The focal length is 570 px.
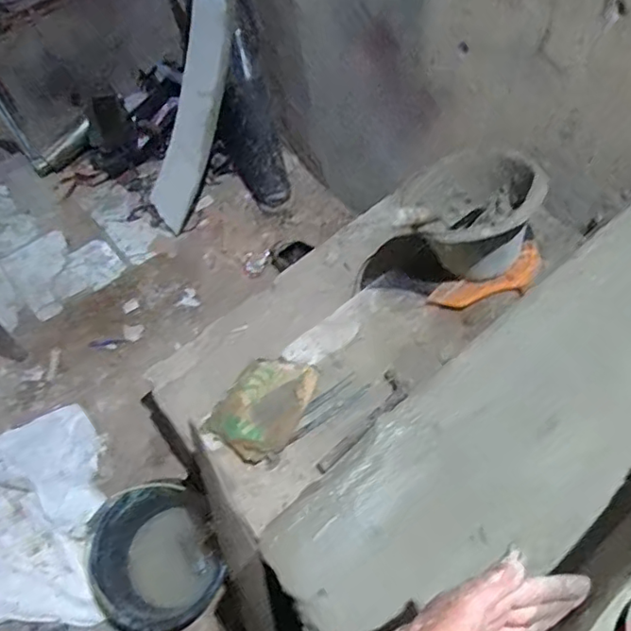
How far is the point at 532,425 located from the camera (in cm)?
74.7

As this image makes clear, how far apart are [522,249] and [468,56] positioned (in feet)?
1.329

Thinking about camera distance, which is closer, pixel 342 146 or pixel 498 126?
pixel 498 126

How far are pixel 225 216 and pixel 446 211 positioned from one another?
3.223ft

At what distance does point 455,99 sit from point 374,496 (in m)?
0.878

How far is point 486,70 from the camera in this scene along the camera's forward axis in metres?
1.120

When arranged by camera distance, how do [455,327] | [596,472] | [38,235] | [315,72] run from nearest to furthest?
[596,472] → [455,327] → [315,72] → [38,235]

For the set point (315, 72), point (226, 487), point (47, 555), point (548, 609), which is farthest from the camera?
point (315, 72)

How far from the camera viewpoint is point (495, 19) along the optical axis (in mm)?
1032

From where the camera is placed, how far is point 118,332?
1.727m

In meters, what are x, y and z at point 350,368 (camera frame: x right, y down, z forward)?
(0.066, 0.099, 1.054)

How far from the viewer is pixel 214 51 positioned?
159.1cm

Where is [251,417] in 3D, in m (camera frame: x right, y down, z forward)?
(-0.112, 0.181, 1.012)

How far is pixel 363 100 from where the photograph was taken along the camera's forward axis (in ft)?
5.278

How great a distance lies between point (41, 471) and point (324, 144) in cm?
124.9

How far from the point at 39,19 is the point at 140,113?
0.419m

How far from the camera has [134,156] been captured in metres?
2.025

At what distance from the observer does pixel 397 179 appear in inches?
65.21

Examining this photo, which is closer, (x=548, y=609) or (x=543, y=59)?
(x=548, y=609)

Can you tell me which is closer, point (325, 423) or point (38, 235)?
point (325, 423)

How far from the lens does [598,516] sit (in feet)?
2.205

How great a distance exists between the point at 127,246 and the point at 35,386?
20.79 inches

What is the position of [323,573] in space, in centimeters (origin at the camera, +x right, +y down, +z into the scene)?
(1.0, 30.9, 68.7)
